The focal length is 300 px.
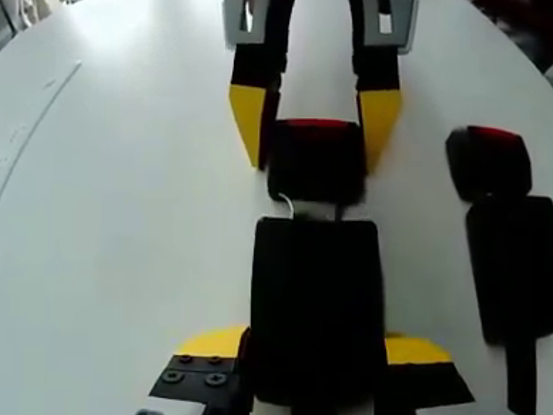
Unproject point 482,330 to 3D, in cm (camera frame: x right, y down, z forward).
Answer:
(10.0, 6.4, 11.6)

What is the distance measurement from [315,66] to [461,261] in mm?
187

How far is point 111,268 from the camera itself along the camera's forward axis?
0.500 feet

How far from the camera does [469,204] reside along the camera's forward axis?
6.03 inches

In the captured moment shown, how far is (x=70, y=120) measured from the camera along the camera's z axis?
9.05 inches

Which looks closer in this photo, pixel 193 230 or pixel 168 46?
pixel 193 230

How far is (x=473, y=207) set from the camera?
137 millimetres

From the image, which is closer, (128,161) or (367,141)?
(367,141)

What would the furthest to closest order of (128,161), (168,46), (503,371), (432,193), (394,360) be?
(168,46)
(128,161)
(432,193)
(503,371)
(394,360)

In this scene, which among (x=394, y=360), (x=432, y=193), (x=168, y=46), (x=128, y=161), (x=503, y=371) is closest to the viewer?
(x=394, y=360)

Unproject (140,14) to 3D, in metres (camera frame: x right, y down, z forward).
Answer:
(-0.214, -0.280, 0.352)

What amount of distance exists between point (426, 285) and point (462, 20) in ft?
1.218

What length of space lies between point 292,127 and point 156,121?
0.380ft

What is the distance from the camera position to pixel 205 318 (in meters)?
0.136

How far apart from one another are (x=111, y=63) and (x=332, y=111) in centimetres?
25.8

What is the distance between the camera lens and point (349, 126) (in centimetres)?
15.5

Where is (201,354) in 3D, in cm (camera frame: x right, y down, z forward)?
(-2.5, 4.7, 8.7)

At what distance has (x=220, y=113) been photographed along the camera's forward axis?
209 millimetres

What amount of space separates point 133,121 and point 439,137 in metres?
0.231

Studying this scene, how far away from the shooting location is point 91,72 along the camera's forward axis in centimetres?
27.4

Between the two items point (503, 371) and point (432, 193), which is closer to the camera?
point (503, 371)

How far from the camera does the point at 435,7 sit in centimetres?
31.0
